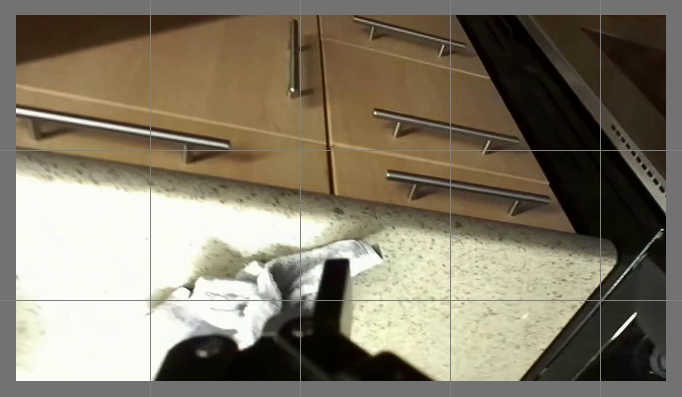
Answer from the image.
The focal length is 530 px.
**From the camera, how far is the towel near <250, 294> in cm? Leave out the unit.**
51.2

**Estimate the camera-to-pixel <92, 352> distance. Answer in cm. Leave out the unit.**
57.9

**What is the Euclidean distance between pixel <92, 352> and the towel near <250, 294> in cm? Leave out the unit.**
19.6

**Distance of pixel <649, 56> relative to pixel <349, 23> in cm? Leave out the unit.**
50.8

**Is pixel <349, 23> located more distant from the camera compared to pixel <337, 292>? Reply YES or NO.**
YES.

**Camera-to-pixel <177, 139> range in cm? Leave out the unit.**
53.5

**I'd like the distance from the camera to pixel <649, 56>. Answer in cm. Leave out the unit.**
85.8

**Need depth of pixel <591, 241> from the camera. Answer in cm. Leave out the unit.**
56.0

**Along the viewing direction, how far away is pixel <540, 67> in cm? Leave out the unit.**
78.8

